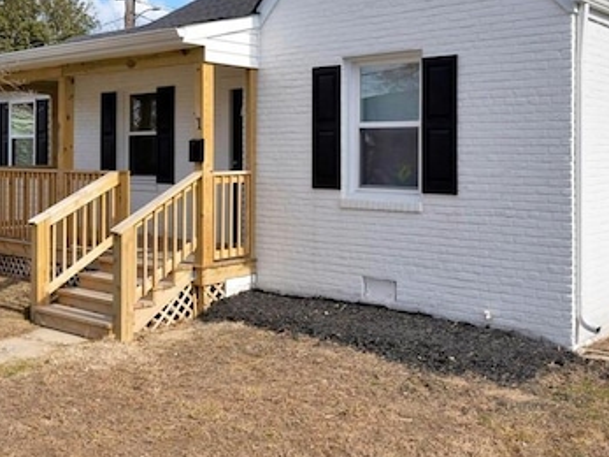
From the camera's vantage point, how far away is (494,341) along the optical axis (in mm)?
6853

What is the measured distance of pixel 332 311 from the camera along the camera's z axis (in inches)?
318

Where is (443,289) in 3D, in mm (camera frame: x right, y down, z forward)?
(1404, 602, 7564)

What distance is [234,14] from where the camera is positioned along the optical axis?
10.9 meters

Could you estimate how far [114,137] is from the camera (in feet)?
38.3

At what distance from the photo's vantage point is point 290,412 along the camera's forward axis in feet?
17.8

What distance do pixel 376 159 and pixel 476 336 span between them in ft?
7.55

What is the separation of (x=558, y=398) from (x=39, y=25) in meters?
41.3

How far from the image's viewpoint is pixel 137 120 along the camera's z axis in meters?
11.5

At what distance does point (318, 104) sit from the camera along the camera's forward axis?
8346 millimetres

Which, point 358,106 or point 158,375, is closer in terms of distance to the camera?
point 158,375

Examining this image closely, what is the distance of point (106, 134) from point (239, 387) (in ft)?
22.8

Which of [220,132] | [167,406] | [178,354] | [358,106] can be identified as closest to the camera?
[167,406]

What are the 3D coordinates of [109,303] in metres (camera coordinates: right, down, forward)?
(-2.05, 0.77, 7.96)

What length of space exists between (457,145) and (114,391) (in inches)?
153

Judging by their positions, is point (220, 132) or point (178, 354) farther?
point (220, 132)

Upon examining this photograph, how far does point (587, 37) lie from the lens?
22.0 feet

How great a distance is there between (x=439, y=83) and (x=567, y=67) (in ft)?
4.34

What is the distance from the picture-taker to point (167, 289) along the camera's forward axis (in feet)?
26.8

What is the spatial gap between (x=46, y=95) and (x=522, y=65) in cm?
949

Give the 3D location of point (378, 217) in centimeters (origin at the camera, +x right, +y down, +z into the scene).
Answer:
(79, -13, 798)

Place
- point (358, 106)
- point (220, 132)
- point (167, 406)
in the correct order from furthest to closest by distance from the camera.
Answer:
1. point (220, 132)
2. point (358, 106)
3. point (167, 406)
